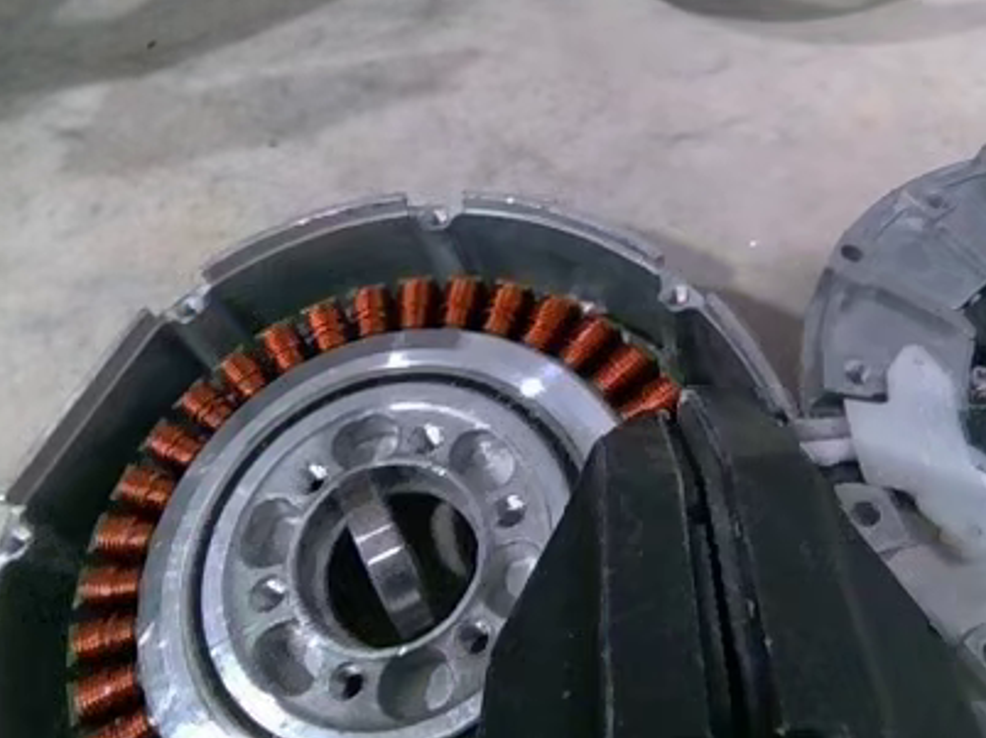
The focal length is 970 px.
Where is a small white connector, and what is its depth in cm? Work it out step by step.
Position in the image: (925, 447)
Edges: (885, 390), (985, 553)
Apparent size = √((985 − 885)² + (553 − 390)²) = 191 px
True size ≈ 2.0 cm
Depth = focal length × true size ÷ apparent size = 970 × 2.0 ÷ 191 = 10.2 cm
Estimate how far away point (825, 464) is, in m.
0.102
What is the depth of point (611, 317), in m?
0.128
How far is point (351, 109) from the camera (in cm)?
18.9
